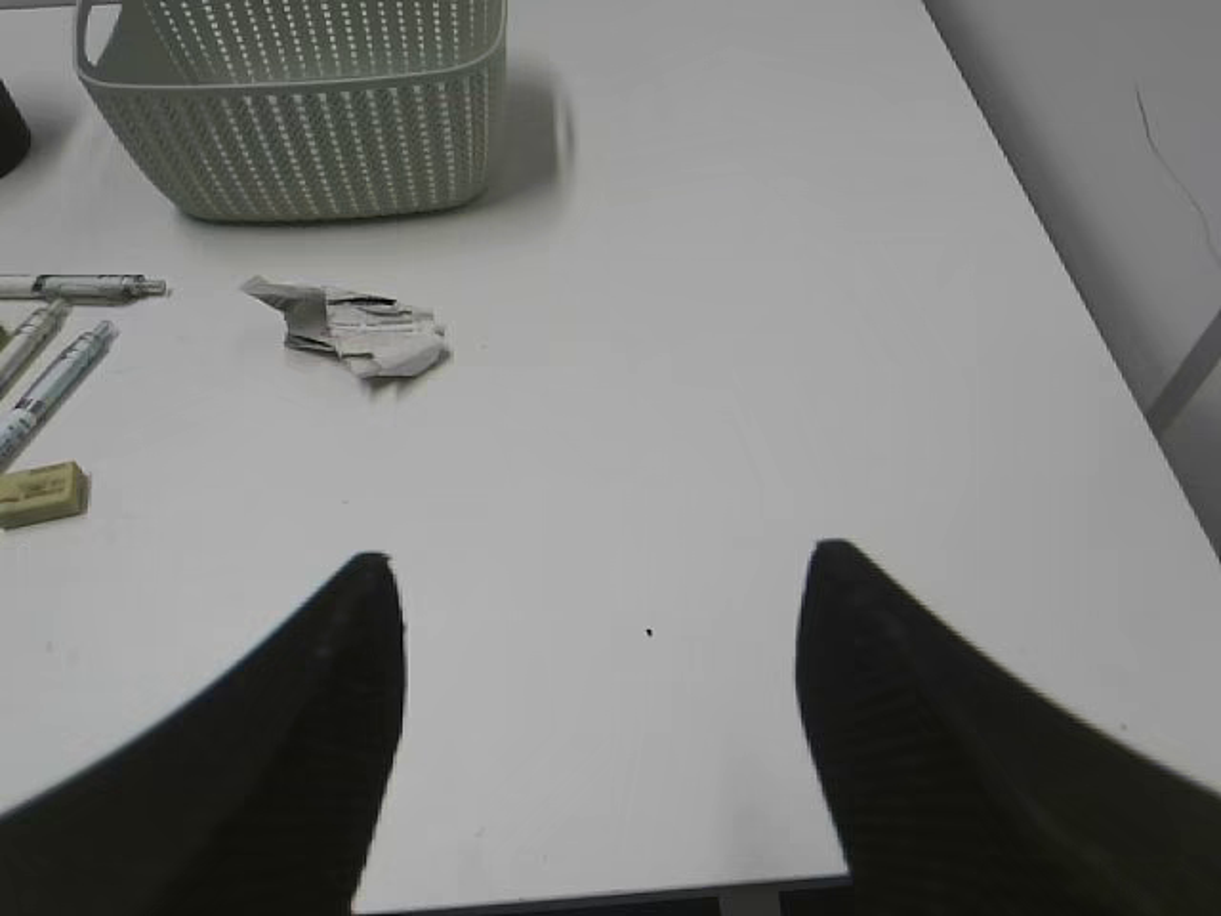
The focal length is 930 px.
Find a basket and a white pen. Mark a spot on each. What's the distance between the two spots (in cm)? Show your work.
Basket: pixel (260, 109), depth ≈ 43.8 cm
White pen: pixel (52, 386), depth ≈ 42.8 cm
Offset across the image ≈ 15.7 cm
Depth offset = 43.8 − 42.8 = 1.0 cm
Straight-line distance = √(offset across the image² + depth offset²) = √(15.7² + 1.0²) = 15.7 cm
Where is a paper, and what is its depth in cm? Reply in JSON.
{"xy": [388, 338], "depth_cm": 43.9}
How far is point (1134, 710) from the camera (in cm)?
33.8
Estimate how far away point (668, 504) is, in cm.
39.2
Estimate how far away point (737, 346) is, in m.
0.45
